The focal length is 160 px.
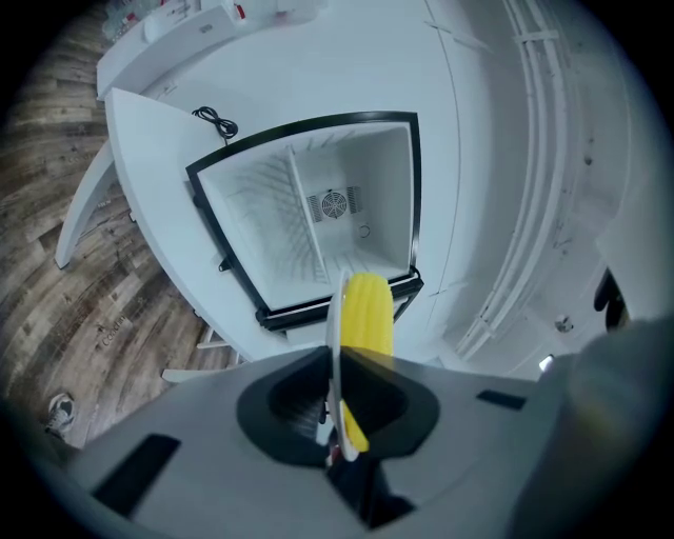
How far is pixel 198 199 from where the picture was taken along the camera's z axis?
241 mm

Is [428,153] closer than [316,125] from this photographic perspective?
No

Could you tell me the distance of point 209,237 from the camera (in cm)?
29.0

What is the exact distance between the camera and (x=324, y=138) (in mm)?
263

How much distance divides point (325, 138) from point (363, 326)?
0.34 metres

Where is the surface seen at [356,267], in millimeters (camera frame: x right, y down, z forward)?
(61, -5, 498)

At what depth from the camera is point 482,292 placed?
190.4cm

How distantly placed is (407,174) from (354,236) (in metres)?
0.30

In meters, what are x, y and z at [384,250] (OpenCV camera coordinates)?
(0.163, -0.067, 0.527)

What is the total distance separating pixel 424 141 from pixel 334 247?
0.99 metres

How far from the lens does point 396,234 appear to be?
42.8 cm

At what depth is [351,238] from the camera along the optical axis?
58.2cm

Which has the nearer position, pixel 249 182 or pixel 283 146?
pixel 283 146

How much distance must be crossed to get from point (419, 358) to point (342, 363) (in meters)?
3.04

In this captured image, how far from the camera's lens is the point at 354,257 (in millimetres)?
546

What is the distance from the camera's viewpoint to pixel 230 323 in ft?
0.99

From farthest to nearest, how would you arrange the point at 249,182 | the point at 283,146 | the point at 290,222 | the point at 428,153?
the point at 428,153, the point at 290,222, the point at 249,182, the point at 283,146

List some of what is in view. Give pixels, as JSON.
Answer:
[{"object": "corn", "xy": [369, 313]}, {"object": "plate", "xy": [335, 321]}]
